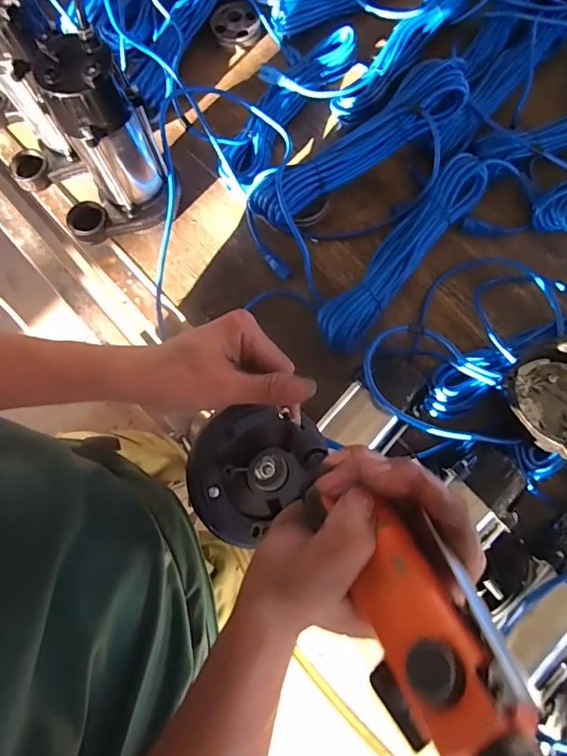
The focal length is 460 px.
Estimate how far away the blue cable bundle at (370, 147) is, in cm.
66.1
